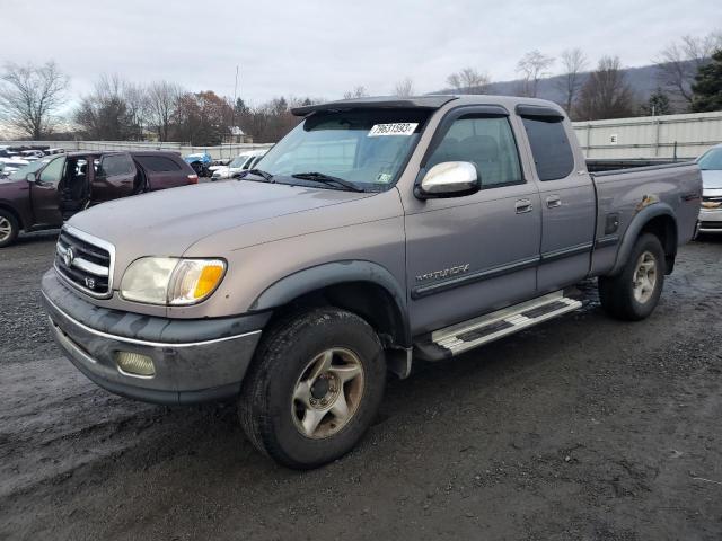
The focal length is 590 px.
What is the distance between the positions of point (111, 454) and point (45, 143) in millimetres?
64430

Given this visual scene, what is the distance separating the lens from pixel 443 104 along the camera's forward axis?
3.77m

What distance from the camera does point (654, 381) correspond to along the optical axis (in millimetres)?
4195

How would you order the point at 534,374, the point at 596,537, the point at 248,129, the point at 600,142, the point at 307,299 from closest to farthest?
the point at 596,537 < the point at 307,299 < the point at 534,374 < the point at 600,142 < the point at 248,129

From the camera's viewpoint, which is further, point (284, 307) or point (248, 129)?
point (248, 129)

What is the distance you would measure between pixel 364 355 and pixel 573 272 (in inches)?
88.0

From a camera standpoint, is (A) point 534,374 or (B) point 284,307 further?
(A) point 534,374

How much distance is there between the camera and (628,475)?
3.04 m

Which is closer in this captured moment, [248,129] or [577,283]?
[577,283]

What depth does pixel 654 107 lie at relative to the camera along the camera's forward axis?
53.2 m

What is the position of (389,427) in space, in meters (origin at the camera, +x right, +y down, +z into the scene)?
(0.17, 0.96, 3.57)

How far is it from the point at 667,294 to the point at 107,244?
19.2 ft

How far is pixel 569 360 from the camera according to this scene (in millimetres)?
4617

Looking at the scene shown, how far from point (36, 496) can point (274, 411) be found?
4.19ft

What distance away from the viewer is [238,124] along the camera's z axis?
6244 cm

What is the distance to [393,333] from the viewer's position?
3393mm

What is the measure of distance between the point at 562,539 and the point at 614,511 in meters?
0.36

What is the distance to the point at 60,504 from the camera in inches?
112

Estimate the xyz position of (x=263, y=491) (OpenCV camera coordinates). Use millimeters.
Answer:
(-489, 1110, 2943)

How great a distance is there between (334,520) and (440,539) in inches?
19.4

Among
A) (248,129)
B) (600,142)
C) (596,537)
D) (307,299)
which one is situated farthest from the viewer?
(248,129)

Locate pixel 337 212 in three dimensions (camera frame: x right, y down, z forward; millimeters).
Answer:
(-122, -307, 3102)

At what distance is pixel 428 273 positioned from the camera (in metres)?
3.46
